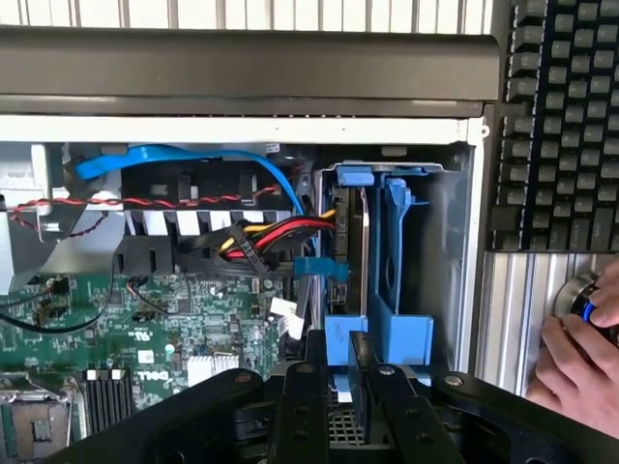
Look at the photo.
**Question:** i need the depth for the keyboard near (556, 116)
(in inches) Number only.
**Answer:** 12.0

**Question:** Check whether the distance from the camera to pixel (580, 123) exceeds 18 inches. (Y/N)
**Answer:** N

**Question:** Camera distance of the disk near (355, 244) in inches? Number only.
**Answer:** 7.5

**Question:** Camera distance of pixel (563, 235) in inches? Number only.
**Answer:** 12.6

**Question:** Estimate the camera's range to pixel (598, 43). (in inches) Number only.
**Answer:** 11.8

